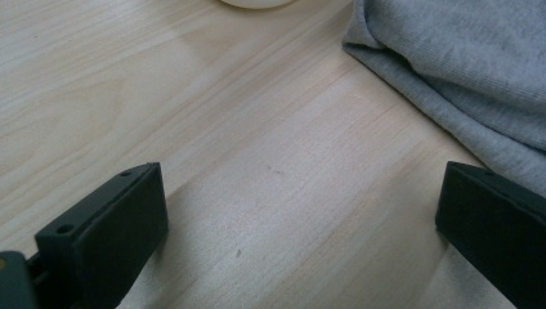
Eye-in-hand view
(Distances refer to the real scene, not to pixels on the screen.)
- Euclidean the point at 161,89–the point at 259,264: 86 millimeters.
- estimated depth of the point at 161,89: 124 millimeters.
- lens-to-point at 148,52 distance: 134 millimeters.
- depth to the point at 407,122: 117 millimeters.
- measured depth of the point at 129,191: 68 millimeters.
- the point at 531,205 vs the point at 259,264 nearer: The point at 531,205.
